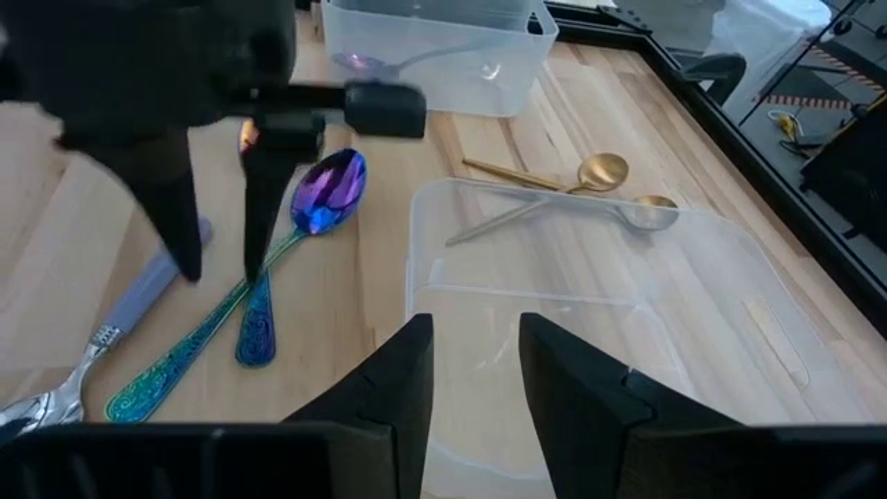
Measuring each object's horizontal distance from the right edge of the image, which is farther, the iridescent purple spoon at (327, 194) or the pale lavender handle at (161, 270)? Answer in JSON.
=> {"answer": "the pale lavender handle"}
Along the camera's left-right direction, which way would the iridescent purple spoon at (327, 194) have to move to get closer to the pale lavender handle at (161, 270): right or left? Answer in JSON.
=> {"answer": "left"}
